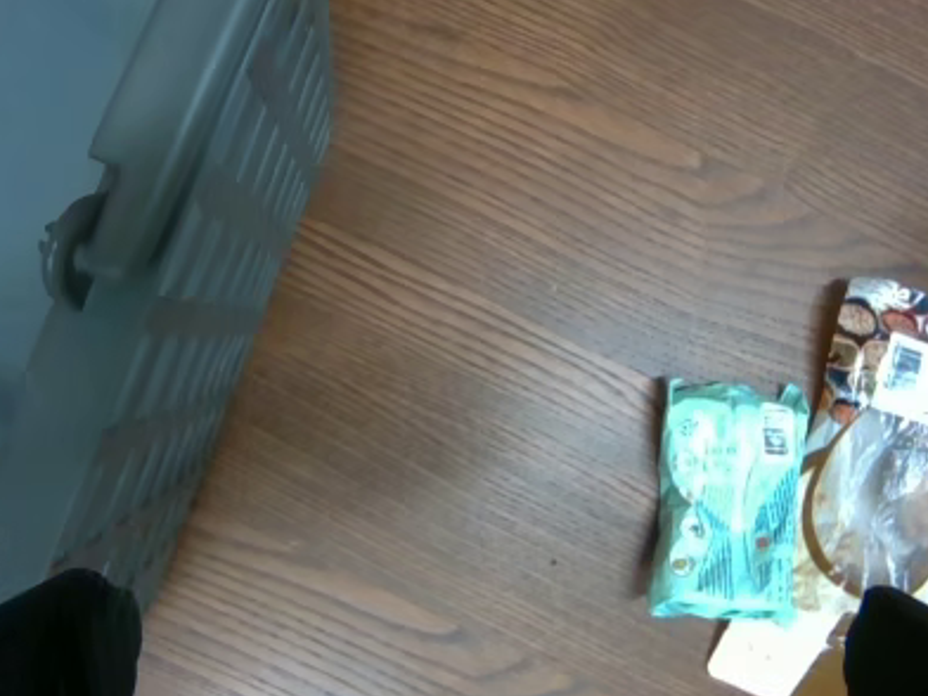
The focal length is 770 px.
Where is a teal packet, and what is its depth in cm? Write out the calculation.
Position in the image: (730, 446)
Edge pixels: (719, 619), (738, 385)
Size in the image = sqrt((738 - 719)^2 + (619 - 385)^2) = 235 px
Actual size: about 11.7 cm
Depth = focal length * actual size / size in the image = 770 * 11.7 / 235 = 38.3 cm
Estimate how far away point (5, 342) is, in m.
0.376
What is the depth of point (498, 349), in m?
0.409
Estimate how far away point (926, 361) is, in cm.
38.5
